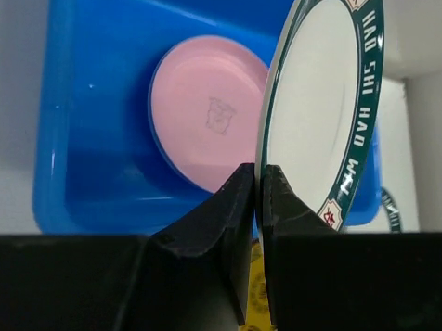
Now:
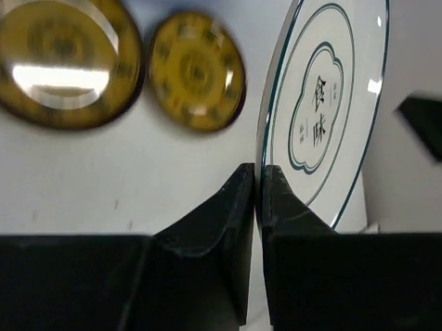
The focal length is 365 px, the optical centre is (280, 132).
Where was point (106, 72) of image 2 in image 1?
hidden
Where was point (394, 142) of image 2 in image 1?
out of view
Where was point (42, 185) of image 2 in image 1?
out of view
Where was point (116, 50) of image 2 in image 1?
hidden
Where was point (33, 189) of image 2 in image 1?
out of view
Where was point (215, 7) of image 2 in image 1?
hidden
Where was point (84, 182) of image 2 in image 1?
out of view
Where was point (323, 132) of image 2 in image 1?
out of view
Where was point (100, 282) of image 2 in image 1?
on the gripper
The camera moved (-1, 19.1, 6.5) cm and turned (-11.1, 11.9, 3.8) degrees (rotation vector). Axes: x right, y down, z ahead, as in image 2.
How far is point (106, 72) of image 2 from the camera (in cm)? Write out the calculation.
In image 1: hidden, so can't triangulate
Estimated depth ~ 34.2 cm
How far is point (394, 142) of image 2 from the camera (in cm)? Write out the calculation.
In image 1: out of view, so can't triangulate
Estimated depth ~ 80.6 cm
